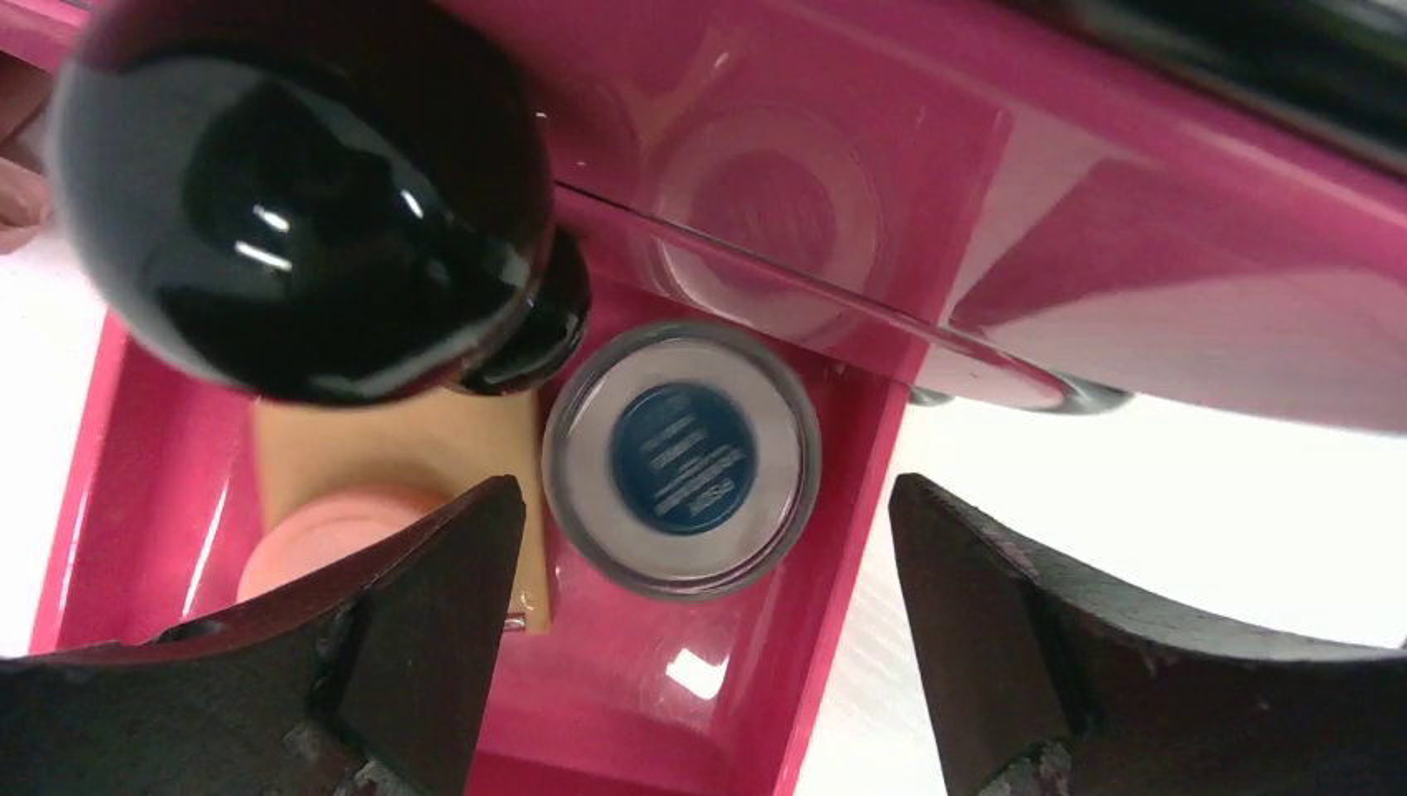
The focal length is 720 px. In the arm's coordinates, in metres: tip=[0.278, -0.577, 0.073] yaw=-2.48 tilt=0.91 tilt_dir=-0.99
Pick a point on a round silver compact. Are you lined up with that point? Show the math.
Round silver compact: at (681, 446)
Going straight down, the gripper lands at: (705, 489)
Error right in the image ≈ -0.005 m
Error up in the image ≈ 0.008 m
Image right, in the arm's axes = (cos(yaw), sin(yaw)) = (cos(-2.48), sin(-2.48)) = (-0.789, -0.614)
Image up, in the arm's axes = (-sin(yaw), cos(yaw)) = (0.614, -0.789)
Move = error right * image right + error up * image up = -0.005 * (-0.789, -0.614) + 0.008 * (0.614, -0.789) = (0.009, -0.003) m
New position = tip + move = (0.278, -0.577) + (0.009, -0.003) = (0.287, -0.580) m
Length of the move = sqrt(0.009^2 + (-0.003)^2) = 0.009 m
Lined up (within 0.02 m)? 0.009 < 0.02, so yes
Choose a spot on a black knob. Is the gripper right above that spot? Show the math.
Black knob: at (301, 158)
Going straight down, the gripper lands at: (705, 489)
Error right in the image ≈ -0.034 m
Error up in the image ≈ 0.029 m
Image right, in the arm's axes = (cos(yaw), sin(yaw)) = (cos(-2.48), sin(-2.48)) = (-0.789, -0.614)
Image up, in the arm's axes = (-sin(yaw), cos(yaw)) = (0.614, -0.789)
Move = error right * image right + error up * image up = -0.034 * (-0.789, -0.614) + 0.029 * (0.614, -0.789) = (0.045, -0.002) m
New position = tip + move = (0.278, -0.577) + (0.045, -0.002) = (0.323, -0.579) m
Length of the move = sqrt(0.045^2 + (-0.002)^2) = 0.045 m
Lined up (within 0.02 m)? 0.045 >= 0.02, so no
